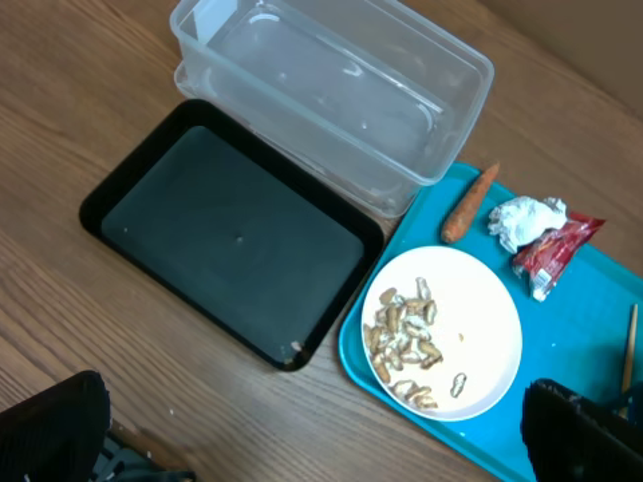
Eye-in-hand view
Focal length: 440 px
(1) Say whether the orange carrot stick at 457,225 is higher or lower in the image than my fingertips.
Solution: In the image, the orange carrot stick at 457,225 appears higher than the fingertips.
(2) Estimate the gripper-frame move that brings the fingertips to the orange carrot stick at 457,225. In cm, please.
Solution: It's 16.2cm to the right, 13.2cm down and 39.2cm forward in the gripper's frame.
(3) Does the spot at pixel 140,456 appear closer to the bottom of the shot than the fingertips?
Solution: Yes.
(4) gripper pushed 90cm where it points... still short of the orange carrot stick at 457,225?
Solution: no
